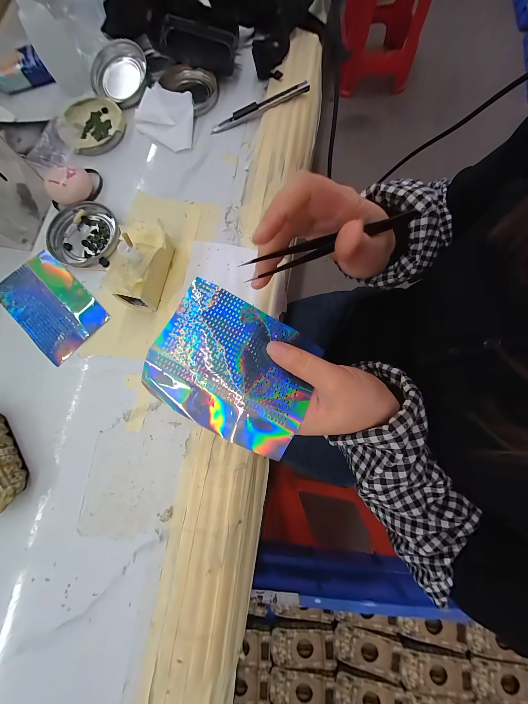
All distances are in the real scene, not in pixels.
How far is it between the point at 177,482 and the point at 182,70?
0.50 metres

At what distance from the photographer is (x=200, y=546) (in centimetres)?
19.1

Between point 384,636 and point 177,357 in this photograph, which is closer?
point 177,357

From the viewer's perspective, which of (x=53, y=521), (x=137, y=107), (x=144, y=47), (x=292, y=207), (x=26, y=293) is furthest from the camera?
(x=144, y=47)

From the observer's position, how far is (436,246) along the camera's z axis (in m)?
0.24

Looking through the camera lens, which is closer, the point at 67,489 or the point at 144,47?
the point at 67,489

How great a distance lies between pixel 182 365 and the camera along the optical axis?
0.17 meters

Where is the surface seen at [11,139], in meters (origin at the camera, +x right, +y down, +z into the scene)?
(-0.324, -0.272, 0.287)

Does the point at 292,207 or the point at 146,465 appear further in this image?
the point at 146,465

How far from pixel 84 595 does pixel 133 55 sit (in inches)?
24.19

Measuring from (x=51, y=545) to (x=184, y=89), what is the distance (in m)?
0.54

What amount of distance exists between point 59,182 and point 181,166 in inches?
5.36

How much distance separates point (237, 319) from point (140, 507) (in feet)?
0.64

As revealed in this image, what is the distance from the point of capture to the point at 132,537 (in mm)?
202

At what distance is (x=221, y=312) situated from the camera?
6.83 inches

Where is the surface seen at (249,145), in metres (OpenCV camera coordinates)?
(-0.018, -0.255, 0.277)

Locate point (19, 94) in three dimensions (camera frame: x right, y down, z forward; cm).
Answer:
(-34.0, -35.7, 31.0)

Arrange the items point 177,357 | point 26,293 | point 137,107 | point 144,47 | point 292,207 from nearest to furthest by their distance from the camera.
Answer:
1. point 292,207
2. point 177,357
3. point 26,293
4. point 137,107
5. point 144,47

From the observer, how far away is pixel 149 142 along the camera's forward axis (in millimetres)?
282

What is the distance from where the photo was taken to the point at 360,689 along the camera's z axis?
0.33 m

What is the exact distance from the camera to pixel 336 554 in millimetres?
414

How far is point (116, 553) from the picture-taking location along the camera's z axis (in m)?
0.20

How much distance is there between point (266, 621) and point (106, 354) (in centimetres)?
47.3
